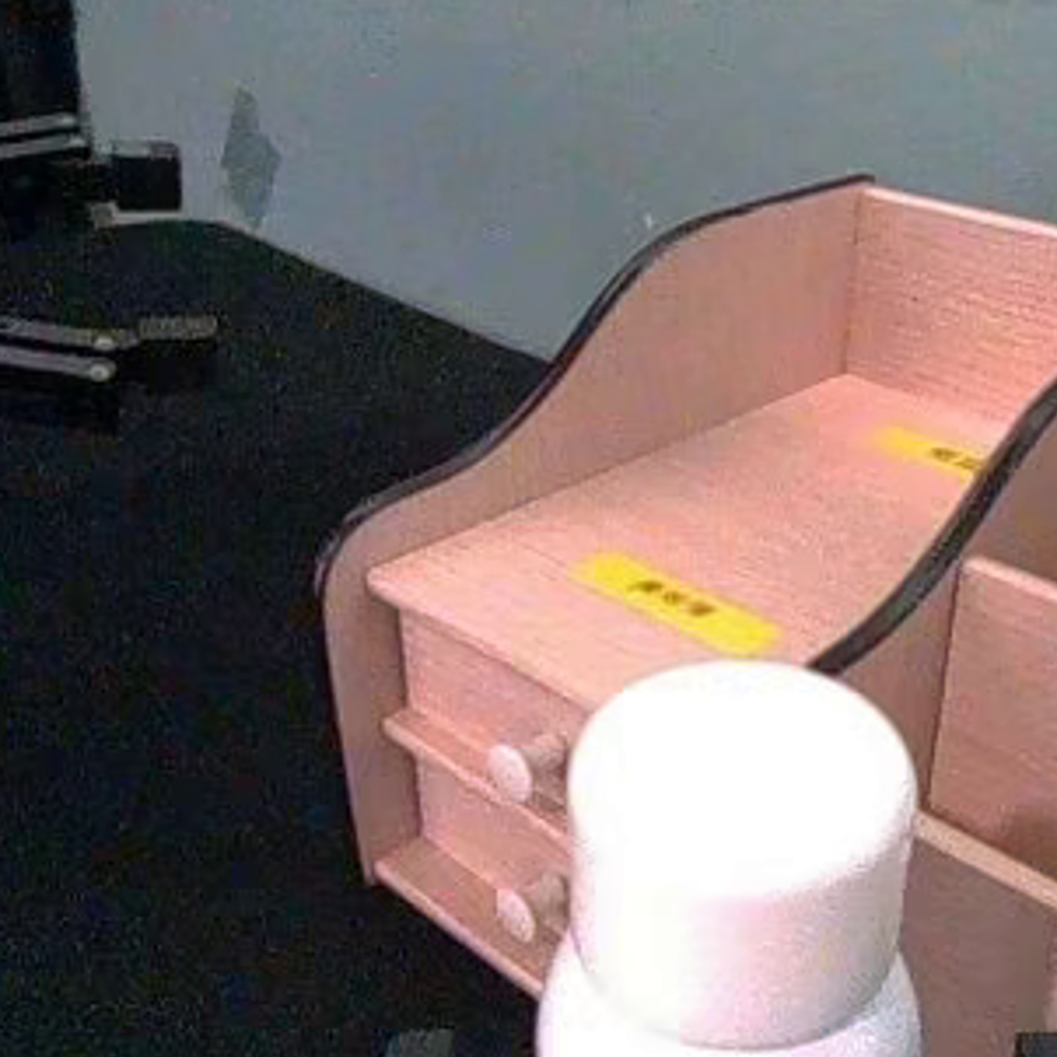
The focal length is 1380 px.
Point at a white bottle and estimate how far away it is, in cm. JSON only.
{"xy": [729, 1013], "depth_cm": 13.5}
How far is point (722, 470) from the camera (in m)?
0.34
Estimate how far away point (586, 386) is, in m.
0.33
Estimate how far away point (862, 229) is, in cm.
38.0
